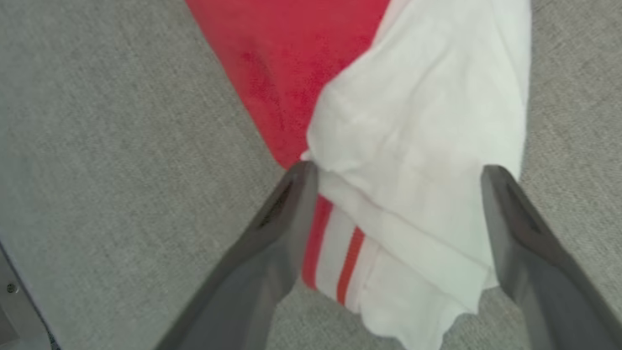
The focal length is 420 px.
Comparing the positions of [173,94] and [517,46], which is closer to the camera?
[517,46]

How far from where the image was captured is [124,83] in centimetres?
17.4

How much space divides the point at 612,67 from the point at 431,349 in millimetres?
123

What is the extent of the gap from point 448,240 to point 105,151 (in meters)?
0.14

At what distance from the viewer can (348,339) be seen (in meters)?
0.15

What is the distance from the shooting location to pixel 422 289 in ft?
0.41

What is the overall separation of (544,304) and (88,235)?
6.59 inches

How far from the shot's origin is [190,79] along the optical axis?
16.8cm

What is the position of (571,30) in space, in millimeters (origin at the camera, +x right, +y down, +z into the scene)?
(100, -55, 141)

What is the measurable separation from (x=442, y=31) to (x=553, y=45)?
63mm

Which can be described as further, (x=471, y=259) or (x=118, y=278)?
(x=118, y=278)

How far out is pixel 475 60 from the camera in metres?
0.11

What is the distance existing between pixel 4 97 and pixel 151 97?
6.6 cm

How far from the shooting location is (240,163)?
16.3cm

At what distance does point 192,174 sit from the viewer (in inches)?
6.60

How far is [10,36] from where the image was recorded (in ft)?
0.61

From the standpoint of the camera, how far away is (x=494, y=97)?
0.11m

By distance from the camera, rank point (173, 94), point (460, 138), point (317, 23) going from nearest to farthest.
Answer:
point (460, 138) < point (317, 23) < point (173, 94)

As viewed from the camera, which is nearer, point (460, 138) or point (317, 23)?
point (460, 138)

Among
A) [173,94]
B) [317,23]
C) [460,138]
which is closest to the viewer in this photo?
[460,138]

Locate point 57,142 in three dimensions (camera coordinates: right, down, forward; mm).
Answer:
(-100, -14, 181)

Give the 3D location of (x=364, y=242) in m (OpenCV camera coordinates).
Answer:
(0.016, 0.020, 0.121)

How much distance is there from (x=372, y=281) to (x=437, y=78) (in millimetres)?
62
